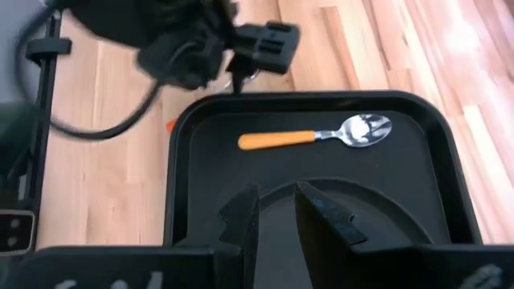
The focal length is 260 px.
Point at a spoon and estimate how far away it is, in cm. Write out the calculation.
Location: (366, 128)
Edges: (248, 133), (390, 130)
Size in pixels = √((390 - 248)² + (133 - 130)²) = 142 px
Real size ≈ 18.7 cm
Distance = focal length · real size / size in pixels = 260 · 18.7 / 142 = 34.2 cm
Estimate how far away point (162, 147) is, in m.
0.339
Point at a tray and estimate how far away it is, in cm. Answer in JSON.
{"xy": [404, 172], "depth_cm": 33.2}
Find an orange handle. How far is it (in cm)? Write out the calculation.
Location: (270, 140)
Edges: (238, 142), (314, 138)
Size in pixels = √((314 - 238)² + (142 - 138)²) = 76 px
Real size ≈ 9.7 cm
Distance = focal length · real size / size in pixels = 260 · 9.7 / 76 = 33.2 cm
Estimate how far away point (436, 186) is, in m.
0.329
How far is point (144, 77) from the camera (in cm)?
37.0
